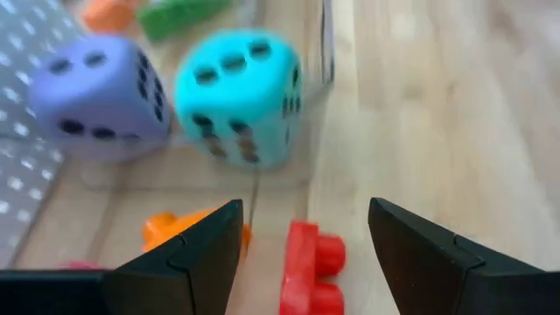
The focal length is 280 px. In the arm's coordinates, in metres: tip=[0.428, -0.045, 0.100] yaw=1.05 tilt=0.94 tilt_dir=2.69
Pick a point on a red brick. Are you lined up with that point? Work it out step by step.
Red brick: pixel (311, 268)
Going straight down, the gripper lands at: (310, 261)
Offset right in the picture ≈ 0.001 m
Offset up in the picture ≈ -0.004 m
Picture right, in the arm's axes = (cos(yaw), sin(yaw)) = (cos(1.05), sin(1.05)) = (0.498, 0.867)
Picture up, in the arm's axes = (-sin(yaw), cos(yaw)) = (-0.867, 0.498)
Move = offset right × picture right + offset up × picture up = 0.001 × (0.498, 0.867) + (-0.004) × (-0.867, 0.498) = (0.004, -0.001) m
Goal = tip + move = (0.428, -0.045) + (0.004, -0.001) = (0.432, -0.046) m
Length of the move = √(0.004² + (-0.001)²) = 0.004 m
Lined up (within 0.02 m)? 0.004 < 0.02, so yes
